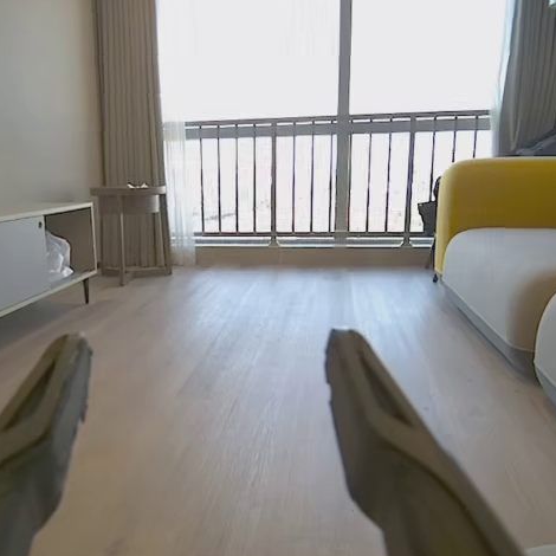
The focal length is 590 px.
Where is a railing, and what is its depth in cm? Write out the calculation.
Pixel: (304, 179)
Edge pixels: (336, 117), (340, 238)
Span in pixels = √((340 − 336)² + (238 − 117)²) = 121 px
True span ≈ 74.6 cm
Depth = focal length × true span / span in pixels = 590 × 74.6 / 121 = 363.8 cm
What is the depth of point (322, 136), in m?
3.605
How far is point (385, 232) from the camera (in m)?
3.595
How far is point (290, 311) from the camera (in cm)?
255.6
